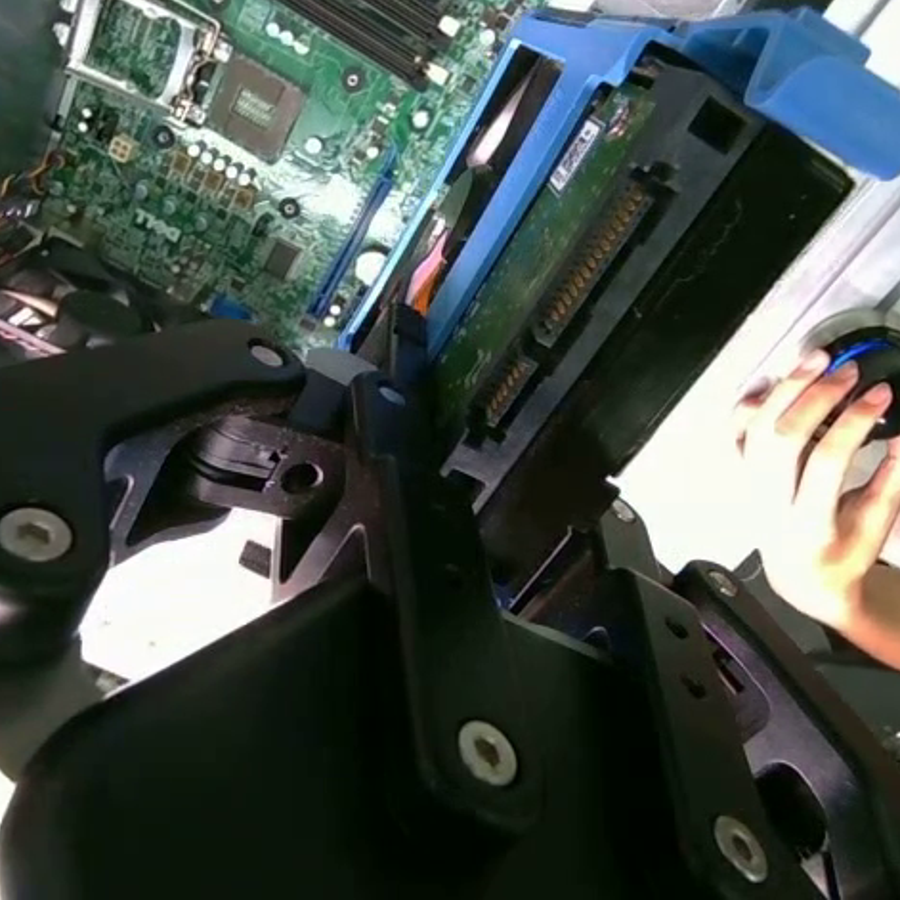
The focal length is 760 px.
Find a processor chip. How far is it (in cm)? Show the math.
Position in the image: (255, 107)
Edge pixels: (216, 90), (291, 127)
Span in the image = sqrt((291 - 216)^2 + (127 - 90)^2) = 84 px
Actual span ≈ 4.2 cm
Distance = focal length * actual span / span in the image = 760 * 4.2 / 84 = 38.0 cm
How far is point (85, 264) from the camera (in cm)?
37.4
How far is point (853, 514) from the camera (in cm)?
45.0
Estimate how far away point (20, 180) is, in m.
0.397
